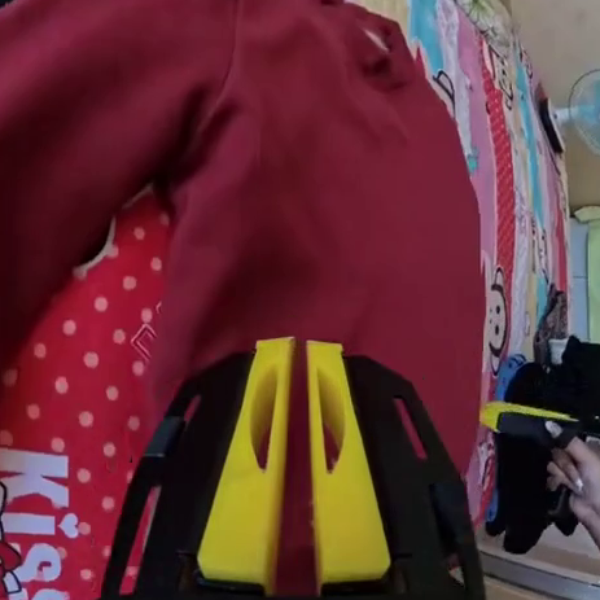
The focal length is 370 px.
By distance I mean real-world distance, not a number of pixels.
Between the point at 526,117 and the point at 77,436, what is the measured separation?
1602mm

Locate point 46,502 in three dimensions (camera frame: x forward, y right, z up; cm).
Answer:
(19.1, -17.8, -13.2)

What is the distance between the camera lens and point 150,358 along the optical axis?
10.21 inches

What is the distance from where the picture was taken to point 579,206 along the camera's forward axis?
90.82 inches

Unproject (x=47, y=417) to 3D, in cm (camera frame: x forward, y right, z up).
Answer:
(20.4, -17.2, -7.4)

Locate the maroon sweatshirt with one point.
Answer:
[104,144]

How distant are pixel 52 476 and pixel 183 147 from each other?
0.259 meters

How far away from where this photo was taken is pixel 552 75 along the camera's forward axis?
4.602 feet

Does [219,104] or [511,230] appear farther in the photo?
[511,230]

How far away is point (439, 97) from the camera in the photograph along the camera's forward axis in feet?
2.096

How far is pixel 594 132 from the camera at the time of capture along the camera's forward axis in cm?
129.4

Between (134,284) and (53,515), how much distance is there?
0.178 meters

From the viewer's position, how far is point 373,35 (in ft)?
1.487

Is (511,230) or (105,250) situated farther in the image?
(511,230)

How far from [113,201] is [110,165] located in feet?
0.087

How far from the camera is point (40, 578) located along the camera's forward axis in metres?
0.175

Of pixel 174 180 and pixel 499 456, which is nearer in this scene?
pixel 174 180

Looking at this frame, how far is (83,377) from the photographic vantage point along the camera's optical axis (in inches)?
8.89
